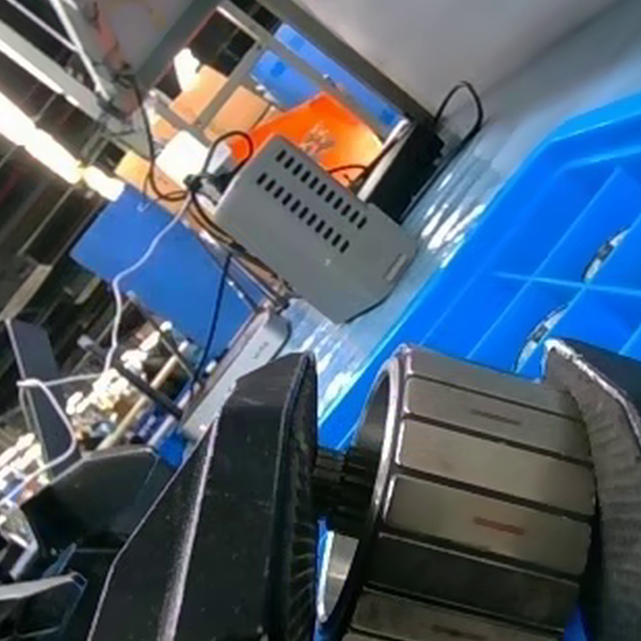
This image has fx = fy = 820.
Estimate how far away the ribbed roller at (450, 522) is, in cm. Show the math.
True size: about 2.8 cm
Edges: (324, 487), (584, 561)
Size in pixels = sqrt((584 - 324)^2 + (561 - 487)^2) = 270 px
Depth = focal length * true size / size in pixels = 820 * 2.8 / 270 = 8.5 cm
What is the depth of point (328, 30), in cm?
122.4
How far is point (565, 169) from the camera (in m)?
0.35
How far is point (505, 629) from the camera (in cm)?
8.4
